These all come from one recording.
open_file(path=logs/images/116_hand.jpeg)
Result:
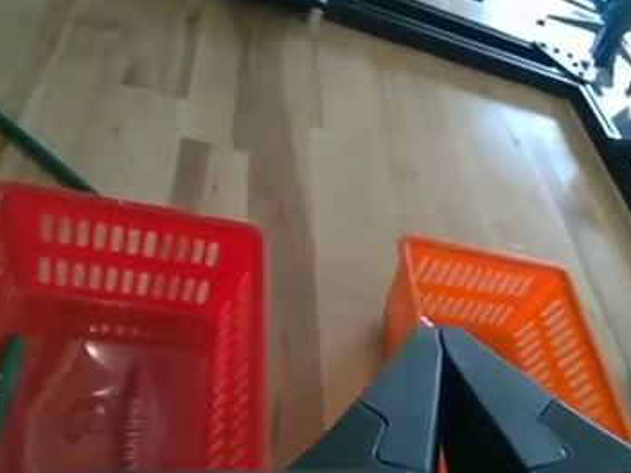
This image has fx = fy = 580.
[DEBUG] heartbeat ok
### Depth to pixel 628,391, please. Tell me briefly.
Close to 365 millimetres.

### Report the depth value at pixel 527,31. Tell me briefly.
688 millimetres or so.

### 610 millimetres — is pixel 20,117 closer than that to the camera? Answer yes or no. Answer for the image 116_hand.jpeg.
yes

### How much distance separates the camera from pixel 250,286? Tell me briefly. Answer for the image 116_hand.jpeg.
270 millimetres from the camera.

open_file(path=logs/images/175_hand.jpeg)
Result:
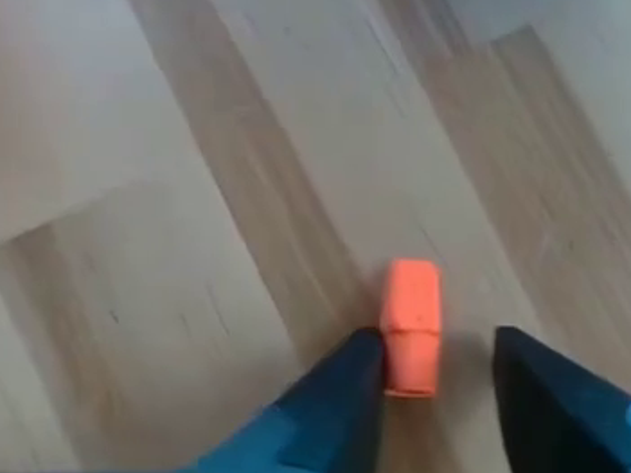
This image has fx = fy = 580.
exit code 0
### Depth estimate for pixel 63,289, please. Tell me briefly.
I'd say 110 millimetres.

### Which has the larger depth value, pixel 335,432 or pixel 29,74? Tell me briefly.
Pixel 29,74 sits farther back.

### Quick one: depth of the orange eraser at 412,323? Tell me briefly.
The orange eraser at 412,323 sits about 99 millimetres away.

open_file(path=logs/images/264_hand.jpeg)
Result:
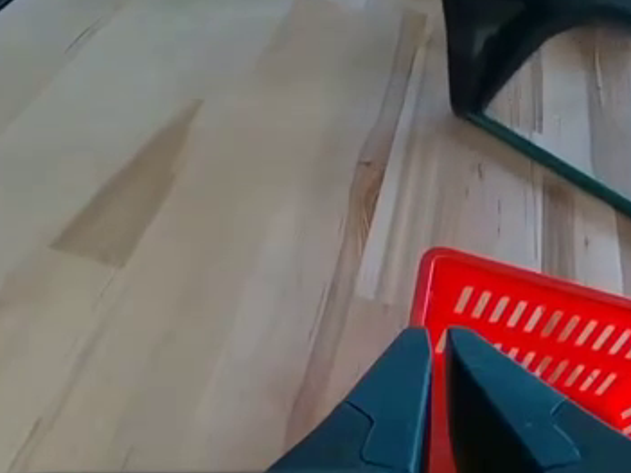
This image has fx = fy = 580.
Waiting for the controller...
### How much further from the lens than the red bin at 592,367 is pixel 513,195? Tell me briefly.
Pixel 513,195 sits 88 millimetres further back.

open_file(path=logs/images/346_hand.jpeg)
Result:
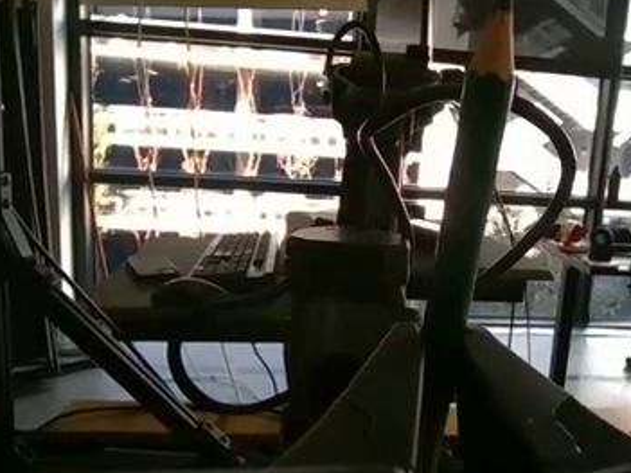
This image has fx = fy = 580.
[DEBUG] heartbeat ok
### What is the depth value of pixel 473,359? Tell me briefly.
Its depth is about 85 millimetres.

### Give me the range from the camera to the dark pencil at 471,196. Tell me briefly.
Somewhere near 93 millimetres.

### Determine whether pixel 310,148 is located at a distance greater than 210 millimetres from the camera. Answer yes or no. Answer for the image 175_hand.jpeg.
no

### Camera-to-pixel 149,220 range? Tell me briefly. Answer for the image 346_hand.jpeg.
It's roughly 3530 millimetres from the lens.

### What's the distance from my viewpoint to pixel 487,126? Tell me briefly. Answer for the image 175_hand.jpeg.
The camera is 111 millimetres from pixel 487,126.

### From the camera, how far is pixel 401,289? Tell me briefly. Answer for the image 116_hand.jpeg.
Somewhere near 299 millimetres.

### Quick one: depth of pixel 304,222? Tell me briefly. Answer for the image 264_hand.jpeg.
The camera is 275 millimetres from pixel 304,222.

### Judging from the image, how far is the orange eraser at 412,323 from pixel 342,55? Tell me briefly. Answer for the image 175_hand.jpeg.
About 53 millimetres.

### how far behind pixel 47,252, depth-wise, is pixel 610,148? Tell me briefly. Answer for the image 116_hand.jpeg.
296 millimetres more distance.

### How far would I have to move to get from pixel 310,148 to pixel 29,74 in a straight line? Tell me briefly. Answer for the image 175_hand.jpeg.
About 53 millimetres.

